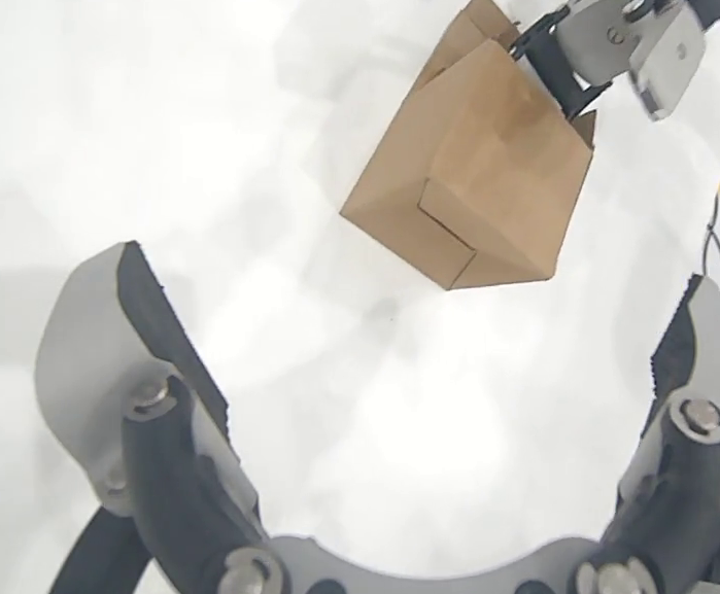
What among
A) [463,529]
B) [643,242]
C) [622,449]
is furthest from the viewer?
[643,242]

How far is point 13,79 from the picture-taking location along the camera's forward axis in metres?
0.20

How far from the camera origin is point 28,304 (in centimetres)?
19.6

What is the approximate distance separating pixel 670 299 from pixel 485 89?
1.039 feet

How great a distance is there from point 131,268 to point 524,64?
20.7 cm

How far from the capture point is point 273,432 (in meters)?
0.24

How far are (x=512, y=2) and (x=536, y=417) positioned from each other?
29.4 centimetres

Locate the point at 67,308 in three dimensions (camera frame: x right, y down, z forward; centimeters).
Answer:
(-4.9, 0.2, 9.0)

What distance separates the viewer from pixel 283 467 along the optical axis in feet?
0.78

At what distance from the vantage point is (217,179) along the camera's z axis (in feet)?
0.76

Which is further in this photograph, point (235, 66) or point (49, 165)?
point (235, 66)

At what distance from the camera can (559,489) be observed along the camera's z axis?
327 mm

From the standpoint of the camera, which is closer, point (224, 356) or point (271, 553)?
point (271, 553)

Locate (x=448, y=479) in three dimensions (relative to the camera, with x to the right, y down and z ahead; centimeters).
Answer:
(5.0, 10.3, 28.3)

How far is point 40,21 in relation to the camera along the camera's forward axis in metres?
0.20

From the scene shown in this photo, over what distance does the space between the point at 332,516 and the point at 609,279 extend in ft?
0.88

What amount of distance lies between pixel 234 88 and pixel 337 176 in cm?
6.4

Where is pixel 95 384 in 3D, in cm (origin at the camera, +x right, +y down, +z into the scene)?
(-4.1, 1.3, 8.4)

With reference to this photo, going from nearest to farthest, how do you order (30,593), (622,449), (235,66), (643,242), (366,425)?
(30,593)
(235,66)
(366,425)
(622,449)
(643,242)

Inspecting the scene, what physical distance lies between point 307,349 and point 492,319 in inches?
4.87

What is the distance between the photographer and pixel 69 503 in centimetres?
19.8

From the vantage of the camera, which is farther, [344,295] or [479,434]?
[479,434]

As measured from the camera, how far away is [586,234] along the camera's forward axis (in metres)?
0.36
